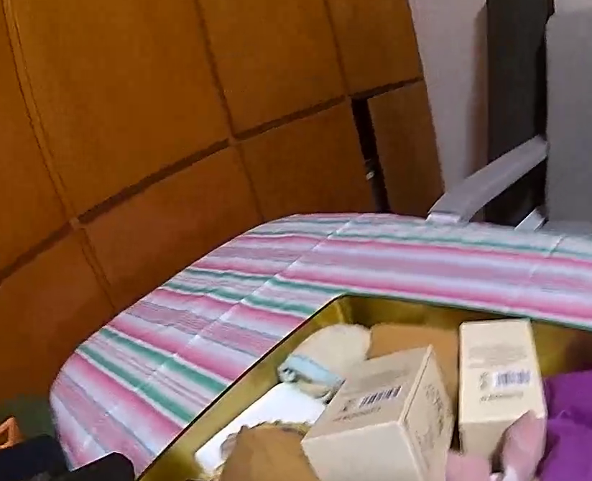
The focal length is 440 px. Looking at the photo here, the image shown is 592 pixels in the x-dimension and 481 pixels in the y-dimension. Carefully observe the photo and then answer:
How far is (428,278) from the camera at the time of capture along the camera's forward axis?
0.470 meters

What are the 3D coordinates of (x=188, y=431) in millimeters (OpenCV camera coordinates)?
(-83, 131, 292)

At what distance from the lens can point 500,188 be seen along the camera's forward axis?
769 mm

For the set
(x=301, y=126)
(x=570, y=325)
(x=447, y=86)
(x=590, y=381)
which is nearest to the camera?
(x=590, y=381)

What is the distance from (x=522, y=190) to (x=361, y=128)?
1.560ft

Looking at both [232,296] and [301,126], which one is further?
[301,126]

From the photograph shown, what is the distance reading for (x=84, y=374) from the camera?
55.8cm

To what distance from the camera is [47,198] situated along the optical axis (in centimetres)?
70.8

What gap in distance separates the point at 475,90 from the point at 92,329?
1253 mm

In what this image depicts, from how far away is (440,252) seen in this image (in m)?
0.516

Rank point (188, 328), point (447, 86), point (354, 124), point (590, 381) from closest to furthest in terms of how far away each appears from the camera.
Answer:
point (590, 381) < point (188, 328) < point (354, 124) < point (447, 86)

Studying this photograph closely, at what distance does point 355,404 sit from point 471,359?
0.327 feet

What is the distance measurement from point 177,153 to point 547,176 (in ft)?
2.709

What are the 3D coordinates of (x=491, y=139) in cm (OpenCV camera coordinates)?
(50.7, -29.9, 110.7)

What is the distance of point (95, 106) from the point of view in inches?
29.55

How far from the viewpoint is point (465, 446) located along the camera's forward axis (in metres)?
0.212

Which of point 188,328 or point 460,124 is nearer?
point 188,328

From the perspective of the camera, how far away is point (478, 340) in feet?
0.888

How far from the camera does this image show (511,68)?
1007mm

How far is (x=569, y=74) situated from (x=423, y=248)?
673 millimetres

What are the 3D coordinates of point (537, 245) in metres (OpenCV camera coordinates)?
(0.276, -0.004, 0.460)

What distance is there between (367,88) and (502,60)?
383 millimetres

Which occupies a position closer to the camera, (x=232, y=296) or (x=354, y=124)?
(x=232, y=296)
